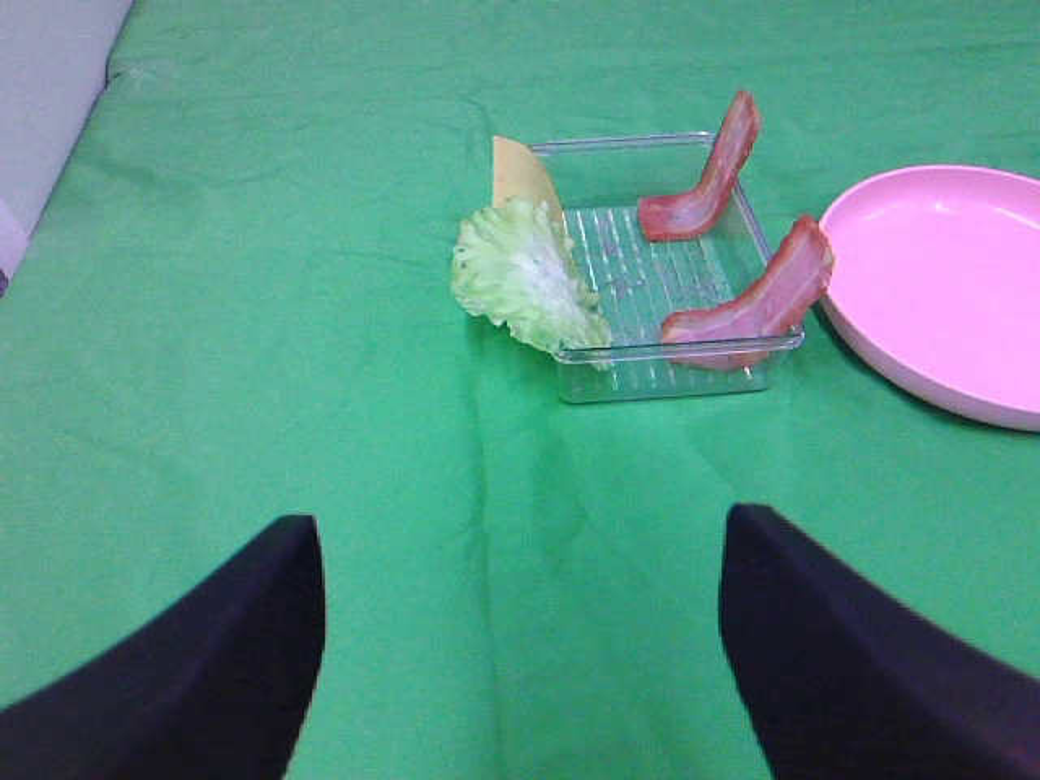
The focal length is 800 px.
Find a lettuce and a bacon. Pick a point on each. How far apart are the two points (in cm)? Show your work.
Lettuce: at (514, 275), depth: about 43.6 cm
Bacon: at (670, 218), depth: about 54.7 cm
Gap across the image: about 11.7 cm
Depth gap = 54.7 - 43.6 = 11.1 cm
Total distance = sqrt(gap across the image^2 + depth gap^2) = sqrt(11.7^2 + 11.1^2) = 16.1 cm
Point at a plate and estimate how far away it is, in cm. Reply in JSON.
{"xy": [933, 293], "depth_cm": 50.0}
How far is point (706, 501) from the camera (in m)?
0.41
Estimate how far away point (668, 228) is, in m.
0.54
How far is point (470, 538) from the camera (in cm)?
39.5
